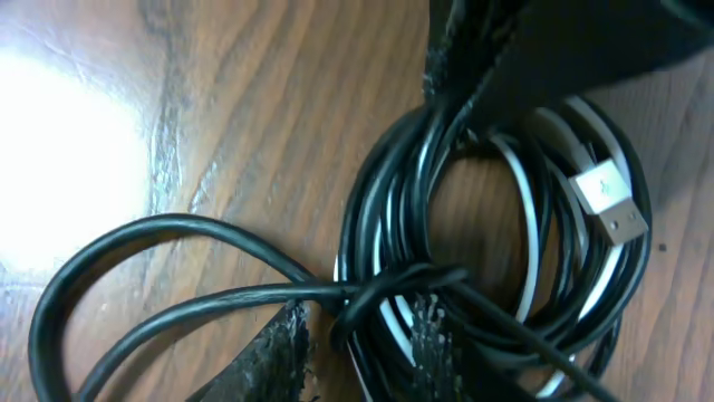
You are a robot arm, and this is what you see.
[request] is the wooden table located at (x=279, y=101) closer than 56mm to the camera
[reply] no
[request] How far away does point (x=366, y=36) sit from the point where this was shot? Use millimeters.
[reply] approximately 126mm
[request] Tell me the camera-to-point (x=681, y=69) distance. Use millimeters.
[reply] approximately 165mm
